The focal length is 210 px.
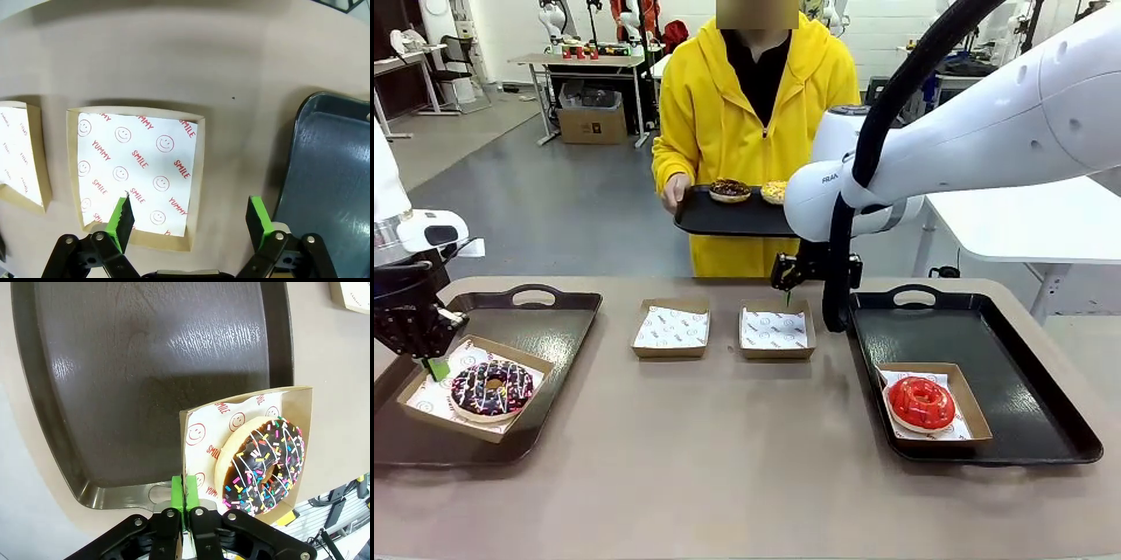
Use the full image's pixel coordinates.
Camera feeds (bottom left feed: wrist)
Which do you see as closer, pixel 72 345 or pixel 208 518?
pixel 208 518

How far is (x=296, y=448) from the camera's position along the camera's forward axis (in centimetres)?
16.9

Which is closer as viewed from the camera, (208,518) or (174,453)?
(208,518)

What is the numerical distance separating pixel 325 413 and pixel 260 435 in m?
0.17

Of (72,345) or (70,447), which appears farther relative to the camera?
(70,447)

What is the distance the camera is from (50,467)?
257 millimetres

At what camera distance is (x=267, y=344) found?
0.684ft

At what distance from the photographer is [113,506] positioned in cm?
26.2

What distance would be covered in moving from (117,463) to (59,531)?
0.23 meters

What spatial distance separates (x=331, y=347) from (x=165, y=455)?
0.857 ft

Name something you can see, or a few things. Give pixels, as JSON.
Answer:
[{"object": "shallow brown cardboard box", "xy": [304, 455]}]

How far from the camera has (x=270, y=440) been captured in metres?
0.16

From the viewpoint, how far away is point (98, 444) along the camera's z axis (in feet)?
0.81

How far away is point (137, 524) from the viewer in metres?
0.09

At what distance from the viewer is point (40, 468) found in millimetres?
256

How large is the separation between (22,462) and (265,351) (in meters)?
0.37

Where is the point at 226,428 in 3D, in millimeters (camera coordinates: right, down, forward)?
(32, 3, 158)

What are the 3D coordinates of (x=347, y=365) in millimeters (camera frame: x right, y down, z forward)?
(232, -83, 227)
